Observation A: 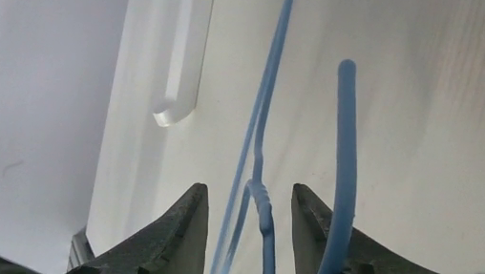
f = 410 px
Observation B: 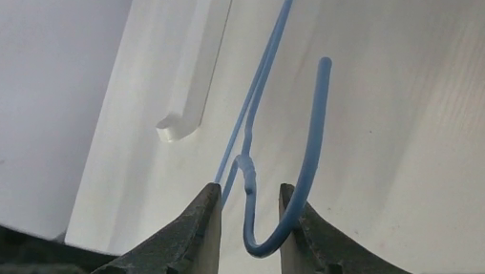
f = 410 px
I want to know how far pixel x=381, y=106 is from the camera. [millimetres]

It's about 215 mm away.

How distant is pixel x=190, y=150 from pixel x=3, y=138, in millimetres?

416 mm

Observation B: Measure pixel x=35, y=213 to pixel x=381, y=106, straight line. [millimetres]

Looks like 655 mm.

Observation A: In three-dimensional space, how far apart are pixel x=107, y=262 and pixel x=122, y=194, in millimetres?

Estimated: 474 mm.

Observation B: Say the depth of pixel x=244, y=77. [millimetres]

Pixel x=244, y=77 sits about 329 mm away.

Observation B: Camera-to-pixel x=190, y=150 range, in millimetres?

About 377 mm from the camera.

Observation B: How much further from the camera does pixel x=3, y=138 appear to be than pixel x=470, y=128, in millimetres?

Pixel x=3, y=138 is farther by 467 mm.

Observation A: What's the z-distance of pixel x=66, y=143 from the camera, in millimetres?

699 mm or so.

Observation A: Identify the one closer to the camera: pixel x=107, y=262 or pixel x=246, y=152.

Should be pixel x=107, y=262.

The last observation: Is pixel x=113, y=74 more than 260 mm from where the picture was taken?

yes

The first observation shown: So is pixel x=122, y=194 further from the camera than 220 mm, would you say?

yes

